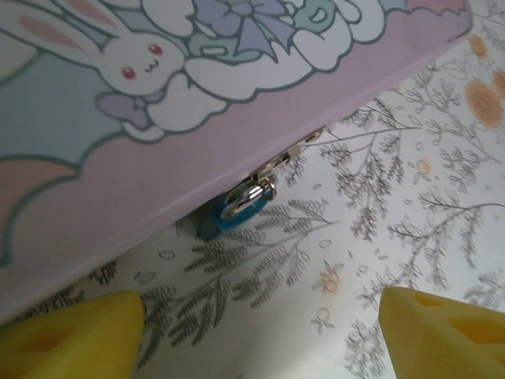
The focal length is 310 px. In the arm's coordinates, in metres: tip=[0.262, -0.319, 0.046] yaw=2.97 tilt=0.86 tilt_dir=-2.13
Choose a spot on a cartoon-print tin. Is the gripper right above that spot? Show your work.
Cartoon-print tin: at (197, 103)
Going straight down, the gripper lands at: (231, 300)
Error right in the picture ≈ -0.031 m
Error up in the picture ≈ 0.034 m
Picture right, in the arm's axes = (cos(yaw), sin(yaw)) = (cos(2.97), sin(2.97)) = (-0.985, 0.171)
Picture up, in the arm's axes = (-sin(yaw), cos(yaw)) = (-0.171, -0.985)
Move = error right × picture right + error up × picture up = -0.031 × (-0.985, 0.171) + 0.034 × (-0.171, -0.985) = (0.025, -0.039) m
New position = tip + move = (0.262, -0.319) + (0.025, -0.039) = (0.287, -0.358) m
Length of the move = √(0.025² + (-0.039)²) = 0.046 m
Lined up (within 0.02 m)? 0.046 ≥ 0.02, so no
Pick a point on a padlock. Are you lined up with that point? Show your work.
Padlock: at (230, 215)
Going straight down, the gripper lands at: (231, 300)
Error right in the picture ≈ -0.012 m
Error up in the picture ≈ 0.026 m
Picture right, in the arm's axes = (cos(yaw), sin(yaw)) = (cos(2.97), sin(2.97)) = (-0.985, 0.171)
Picture up, in the arm's axes = (-sin(yaw), cos(yaw)) = (-0.171, -0.985)
Move = error right × picture right + error up × picture up = -0.012 × (-0.985, 0.171) + 0.026 × (-0.171, -0.985) = (0.007, -0.028) m
New position = tip + move = (0.262, -0.319) + (0.007, -0.028) = (0.269, -0.347) m
Length of the move = √(0.007² + (-0.028)²) = 0.029 m
Lined up (within 0.02 m)? 0.029 ≥ 0.02, so no
